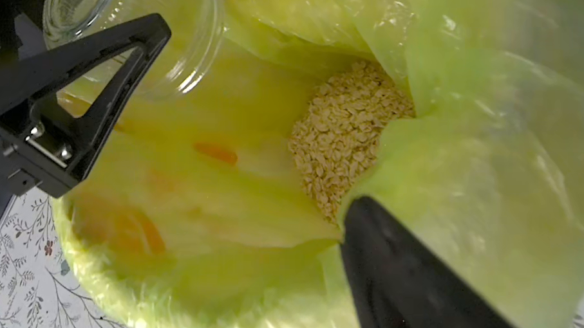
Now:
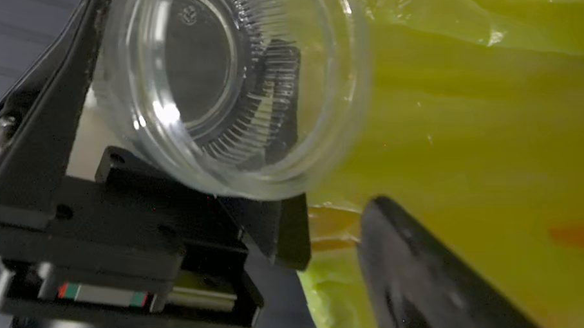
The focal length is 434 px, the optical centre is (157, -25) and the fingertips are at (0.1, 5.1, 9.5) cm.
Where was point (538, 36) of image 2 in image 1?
[243, 37]
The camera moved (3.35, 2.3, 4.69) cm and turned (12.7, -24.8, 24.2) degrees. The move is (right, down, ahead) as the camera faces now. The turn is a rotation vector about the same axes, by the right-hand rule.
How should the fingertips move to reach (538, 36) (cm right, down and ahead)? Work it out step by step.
Match in image 1: (243, 37)
Lens distortion: small, but non-square pixels can throw off triangulation
Estimated depth ≈ 22.8 cm
Right of the camera ≈ 20.1 cm
Down from the camera ≈ 3.0 cm
Offset = (right, down, depth) − fingertips = (20.1, 3.0, 22.8) − (0.1, 5.1, 9.5) = (20.0, -2.1, 13.3) cm
Between the fingers? no
